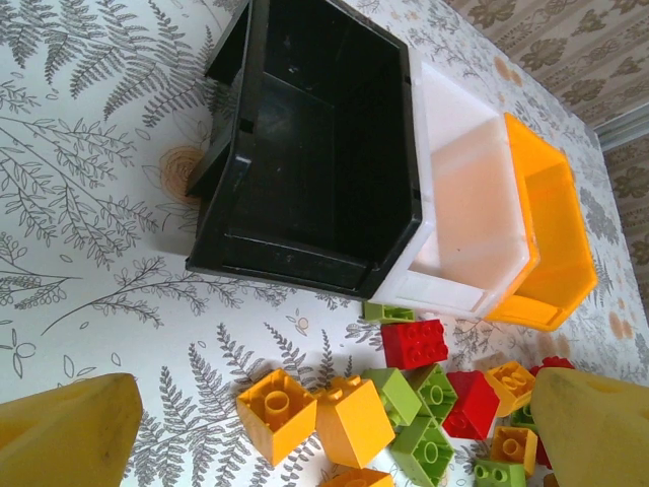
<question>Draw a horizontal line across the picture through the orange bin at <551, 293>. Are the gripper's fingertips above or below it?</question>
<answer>Below.</answer>
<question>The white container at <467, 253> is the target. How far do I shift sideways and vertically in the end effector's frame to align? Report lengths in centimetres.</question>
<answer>11.8 centimetres to the right, then 8.3 centimetres down.</answer>
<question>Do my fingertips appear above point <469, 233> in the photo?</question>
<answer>No.</answer>
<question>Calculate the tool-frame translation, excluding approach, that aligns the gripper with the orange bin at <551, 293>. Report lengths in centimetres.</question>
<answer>22.0 centimetres to the right, then 14.3 centimetres down.</answer>
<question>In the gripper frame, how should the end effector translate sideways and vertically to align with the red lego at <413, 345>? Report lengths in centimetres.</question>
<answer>6.0 centimetres to the right, then 11.9 centimetres down.</answer>
